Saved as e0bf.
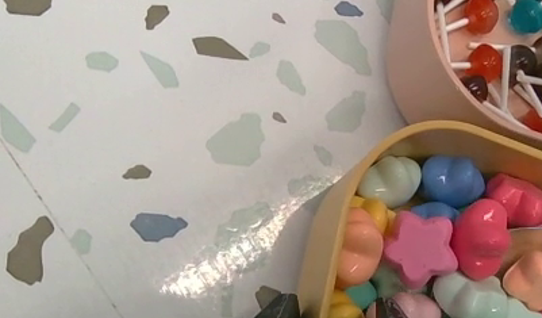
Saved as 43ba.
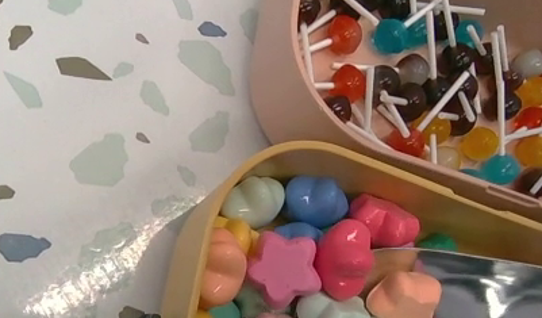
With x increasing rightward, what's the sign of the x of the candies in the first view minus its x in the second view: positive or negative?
positive
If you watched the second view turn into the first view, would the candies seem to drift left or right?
right
